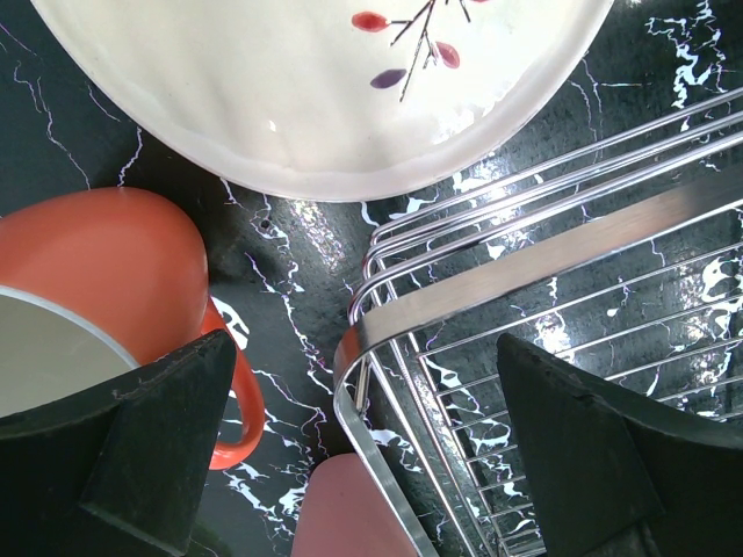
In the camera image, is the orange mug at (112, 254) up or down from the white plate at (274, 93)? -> down
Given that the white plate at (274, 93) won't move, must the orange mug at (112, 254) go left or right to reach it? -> right
